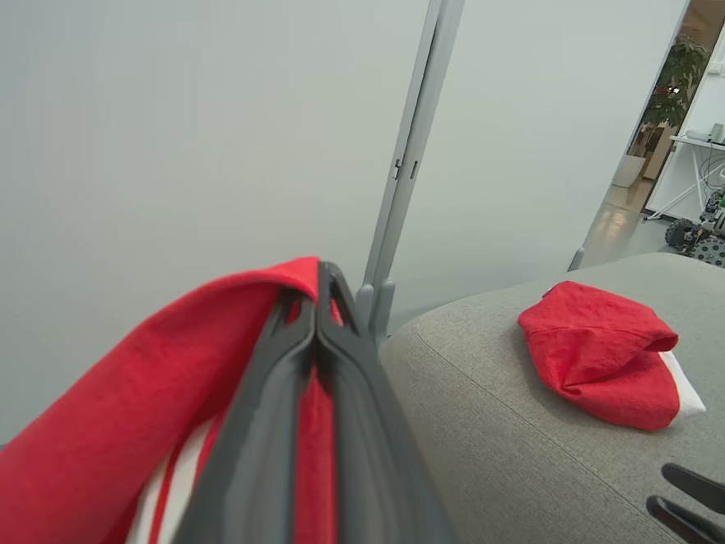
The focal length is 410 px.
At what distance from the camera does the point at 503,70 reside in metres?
0.823

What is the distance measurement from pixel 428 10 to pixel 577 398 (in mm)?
596

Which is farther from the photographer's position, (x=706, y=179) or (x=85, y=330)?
(x=706, y=179)

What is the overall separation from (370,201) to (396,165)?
3.33 inches

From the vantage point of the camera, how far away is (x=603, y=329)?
44.5 cm

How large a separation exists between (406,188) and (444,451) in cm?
49.3

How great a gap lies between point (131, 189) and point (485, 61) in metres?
0.677

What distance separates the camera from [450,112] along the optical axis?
2.574ft

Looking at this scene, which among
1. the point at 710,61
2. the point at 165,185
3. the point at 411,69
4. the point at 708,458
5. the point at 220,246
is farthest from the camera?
the point at 710,61

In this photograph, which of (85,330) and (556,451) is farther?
(85,330)

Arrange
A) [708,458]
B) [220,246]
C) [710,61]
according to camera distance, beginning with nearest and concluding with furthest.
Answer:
[708,458] → [220,246] → [710,61]

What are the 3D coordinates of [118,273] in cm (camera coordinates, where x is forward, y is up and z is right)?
(50.1, -0.3, -32.4)

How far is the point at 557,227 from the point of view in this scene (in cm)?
133.4

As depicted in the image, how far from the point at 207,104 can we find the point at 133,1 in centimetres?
13.4

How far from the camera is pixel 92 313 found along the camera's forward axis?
0.501 m

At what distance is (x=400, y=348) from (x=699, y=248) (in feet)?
9.342

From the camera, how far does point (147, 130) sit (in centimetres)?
44.5

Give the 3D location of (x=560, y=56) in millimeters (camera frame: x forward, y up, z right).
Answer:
(927, 481, 441)

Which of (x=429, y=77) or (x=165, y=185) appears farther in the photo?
(x=429, y=77)

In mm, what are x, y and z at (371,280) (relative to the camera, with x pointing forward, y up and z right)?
(869, -16, 21)

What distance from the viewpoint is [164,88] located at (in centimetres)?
43.6

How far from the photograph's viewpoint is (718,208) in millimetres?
2758

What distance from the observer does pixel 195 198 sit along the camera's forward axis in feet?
1.724
